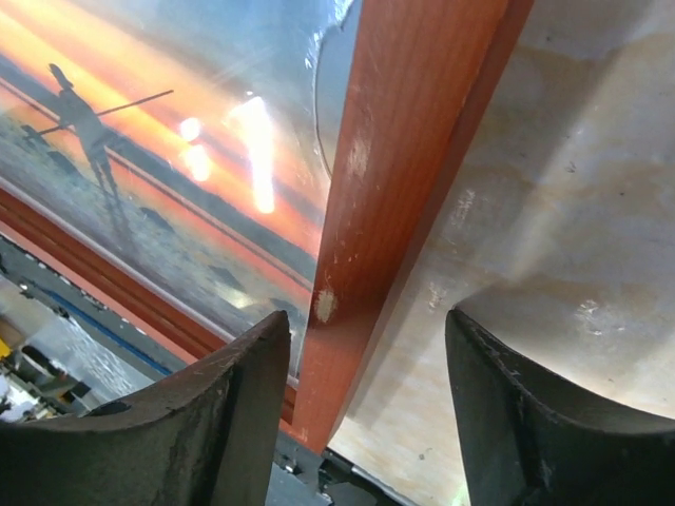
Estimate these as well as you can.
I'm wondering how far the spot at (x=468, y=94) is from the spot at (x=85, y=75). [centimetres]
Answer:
14.7 centimetres
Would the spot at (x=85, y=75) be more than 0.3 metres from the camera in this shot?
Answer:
no
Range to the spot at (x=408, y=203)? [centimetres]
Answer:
10.4 centimetres
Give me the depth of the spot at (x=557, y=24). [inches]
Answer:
3.0 inches
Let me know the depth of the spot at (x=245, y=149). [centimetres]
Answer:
14.7 centimetres
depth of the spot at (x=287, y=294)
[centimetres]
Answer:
19.9 centimetres
